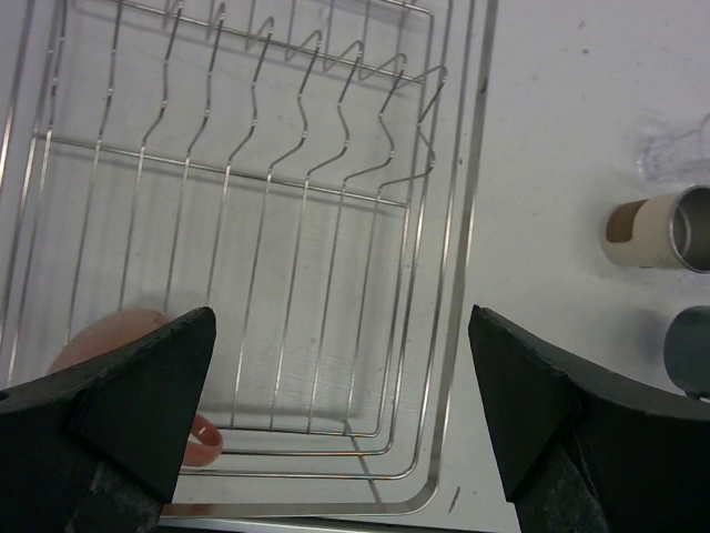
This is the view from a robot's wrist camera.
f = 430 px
Estimate depth: pixel x=530, y=123. Answer in m.
around 0.426 metres
Estimate depth: pixel x=520, y=142. Answer in m.
around 0.423 metres
Estimate depth: pixel x=265, y=492. Answer in m.
around 0.357 metres
Estimate depth: pixel x=682, y=344. Answer in m.
around 0.381 metres
Estimate depth: pixel x=387, y=61. Answer in m.
around 0.385 metres
Estimate depth: pixel x=678, y=222. Answer in m.
around 0.420 metres
